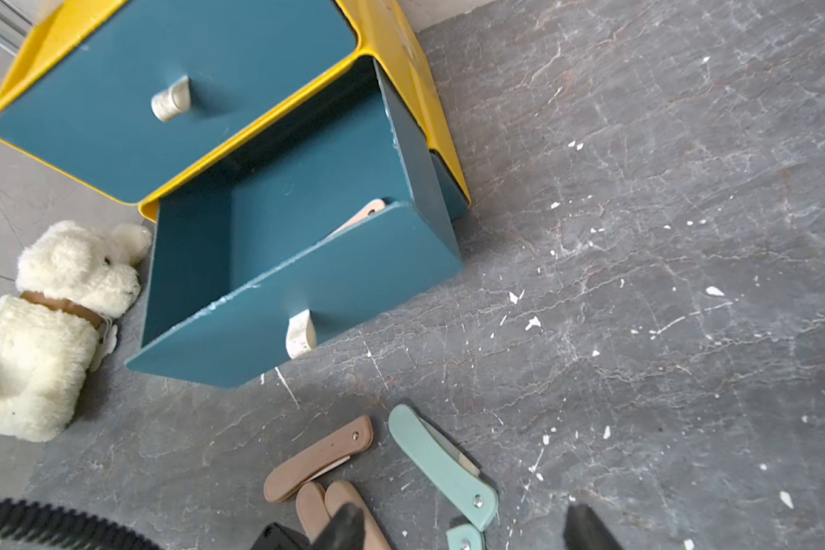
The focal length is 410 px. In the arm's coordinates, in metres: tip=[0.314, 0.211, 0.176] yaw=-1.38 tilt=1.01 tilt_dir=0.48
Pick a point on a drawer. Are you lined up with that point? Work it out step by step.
Drawer: pixel (237, 20)
Where the gripper would land if lowered vertically: (591, 521)
Gap right in the picture: about -0.107 m
Gap up in the picture: about 0.197 m
Picture right, in the arm's axes = (cos(yaw), sin(yaw)) = (cos(-1.38), sin(-1.38)) = (0.190, -0.982)
Picture up, in the arm's axes = (-sin(yaw), cos(yaw)) = (0.982, 0.190)
Move = gap right * picture right + gap up * picture up = -0.107 * (0.190, -0.982) + 0.197 * (0.982, 0.190) = (0.173, 0.143) m
New position = tip + move = (0.314, 0.211) + (0.173, 0.143) = (0.487, 0.354) m
Distance to move = sqrt(0.173^2 + 0.143^2) = 0.224 m
Lined up (within 0.02 m)? 0.224 >= 0.02, so no
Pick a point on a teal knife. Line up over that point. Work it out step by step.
Teal knife: pixel (431, 450)
Where the gripper would land if lowered vertically: (591, 521)
Gap right in the picture: about -0.099 m
Gap up in the picture: about 0.038 m
Picture right, in the arm's axes = (cos(yaw), sin(yaw)) = (cos(-1.38), sin(-1.38)) = (0.190, -0.982)
Picture up, in the arm's axes = (-sin(yaw), cos(yaw)) = (0.982, 0.190)
Move = gap right * picture right + gap up * picture up = -0.099 * (0.190, -0.982) + 0.038 * (0.982, 0.190) = (0.019, 0.104) m
New position = tip + move = (0.314, 0.211) + (0.019, 0.104) = (0.333, 0.315) m
Distance to move = sqrt(0.019^2 + 0.104^2) = 0.106 m
Already lined up (within 0.02 m)? 0.106 >= 0.02, so no
